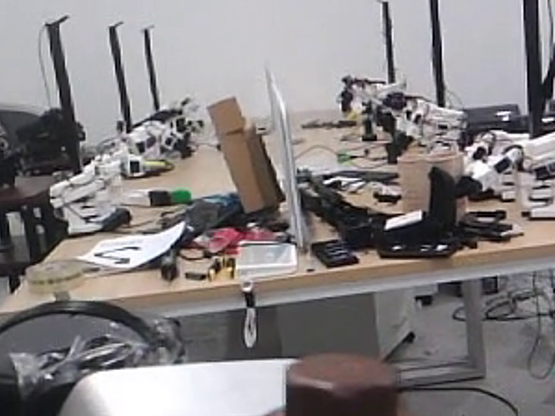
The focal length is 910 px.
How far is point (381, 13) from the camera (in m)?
4.374
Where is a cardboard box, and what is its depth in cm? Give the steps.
Pixel: (244, 147)
Opposite edges: (224, 99), (265, 208)
Size in the image = √((265 − 224)² + (208 − 99)²) = 116 px
Actual size ≈ 27.9 cm
Depth = focal length × actual size ÷ size in the image = 910 × 27.9 ÷ 116 = 218.9 cm
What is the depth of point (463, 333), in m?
3.378
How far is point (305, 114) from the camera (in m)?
4.447
